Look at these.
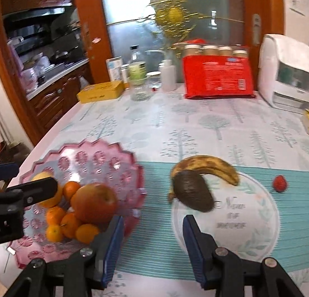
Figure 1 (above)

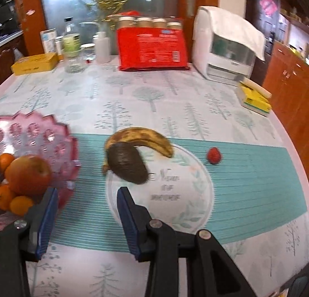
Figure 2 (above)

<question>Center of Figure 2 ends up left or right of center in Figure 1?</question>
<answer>right</answer>
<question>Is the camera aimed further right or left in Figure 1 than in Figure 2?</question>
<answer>left</answer>
